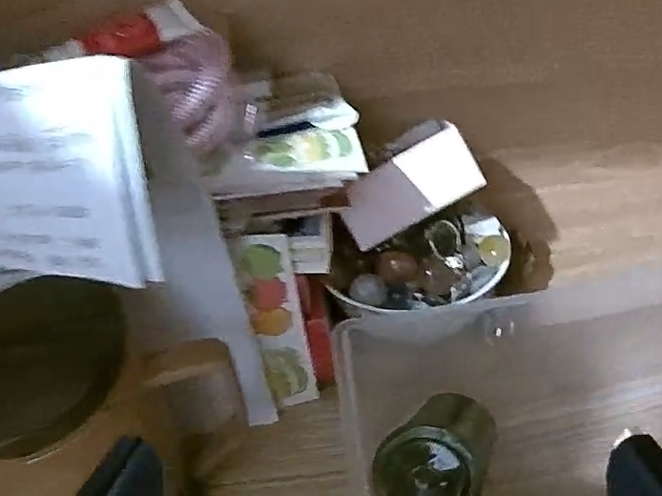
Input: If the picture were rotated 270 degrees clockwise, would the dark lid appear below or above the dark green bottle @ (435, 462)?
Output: Below.
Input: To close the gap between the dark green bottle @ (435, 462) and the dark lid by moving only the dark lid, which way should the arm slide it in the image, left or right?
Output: Right.
